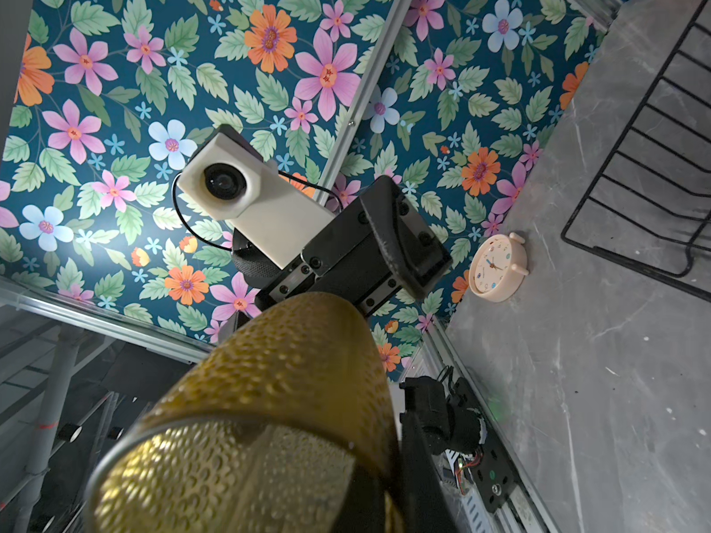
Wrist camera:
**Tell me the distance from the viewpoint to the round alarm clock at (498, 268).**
0.550 metres, roughly.

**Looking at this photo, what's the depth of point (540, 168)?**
Roughly 0.575 metres.

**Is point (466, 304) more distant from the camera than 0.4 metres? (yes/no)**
Yes

